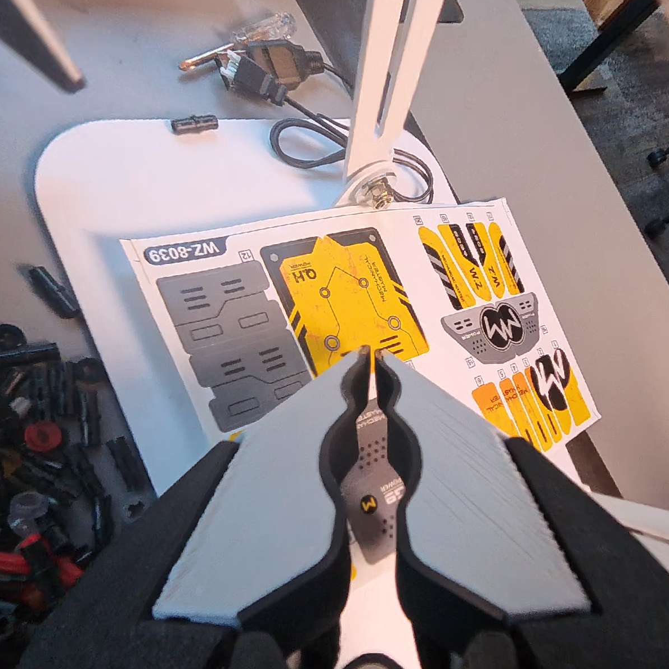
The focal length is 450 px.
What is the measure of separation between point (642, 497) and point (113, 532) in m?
0.245

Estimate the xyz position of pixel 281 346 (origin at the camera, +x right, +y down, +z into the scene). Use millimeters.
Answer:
(-17, 7, 158)

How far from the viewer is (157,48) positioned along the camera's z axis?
0.649 ft

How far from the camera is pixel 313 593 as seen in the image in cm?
6.4

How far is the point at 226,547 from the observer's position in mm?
70

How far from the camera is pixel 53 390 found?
134mm

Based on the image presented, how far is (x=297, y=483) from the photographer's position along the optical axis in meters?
0.083

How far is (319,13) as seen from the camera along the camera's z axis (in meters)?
0.244

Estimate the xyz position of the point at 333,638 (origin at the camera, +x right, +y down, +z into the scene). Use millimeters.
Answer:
(0, 99, 132)

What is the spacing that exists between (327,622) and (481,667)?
0.029 metres

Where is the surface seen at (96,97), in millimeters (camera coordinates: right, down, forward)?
(-80, -78, 180)

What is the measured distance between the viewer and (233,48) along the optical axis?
20.8 centimetres

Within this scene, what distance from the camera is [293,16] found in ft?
0.771

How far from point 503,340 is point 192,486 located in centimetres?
16.3

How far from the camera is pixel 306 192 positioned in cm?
19.6
